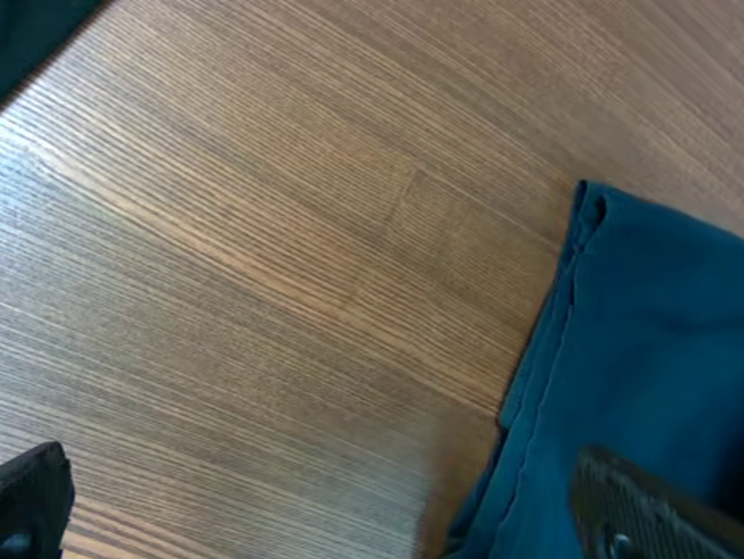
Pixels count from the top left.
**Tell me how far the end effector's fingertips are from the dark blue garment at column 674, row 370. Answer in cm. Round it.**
32 centimeters.

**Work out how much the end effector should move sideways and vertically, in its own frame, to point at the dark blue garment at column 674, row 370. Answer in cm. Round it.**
Right: 22 centimeters / down: 12 centimeters.

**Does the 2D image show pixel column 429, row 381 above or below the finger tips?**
Above.

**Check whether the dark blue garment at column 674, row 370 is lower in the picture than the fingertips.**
No.

